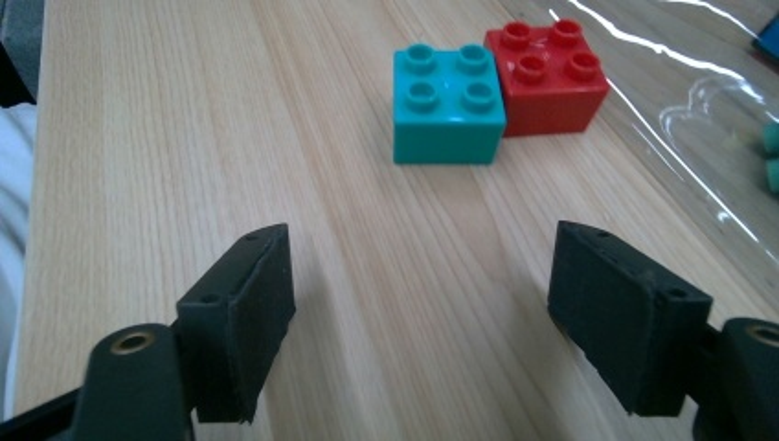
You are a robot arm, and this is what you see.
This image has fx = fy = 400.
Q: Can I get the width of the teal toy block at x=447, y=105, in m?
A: Approx. 0.031 m
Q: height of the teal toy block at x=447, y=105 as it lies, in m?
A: Approx. 0.023 m
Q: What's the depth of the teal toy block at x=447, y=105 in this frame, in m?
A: Approx. 0.113 m
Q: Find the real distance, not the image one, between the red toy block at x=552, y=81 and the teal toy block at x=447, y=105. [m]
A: Approx. 0.034 m
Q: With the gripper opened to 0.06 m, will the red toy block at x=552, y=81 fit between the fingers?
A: Yep
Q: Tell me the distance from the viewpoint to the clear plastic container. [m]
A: Approx. 0.140 m
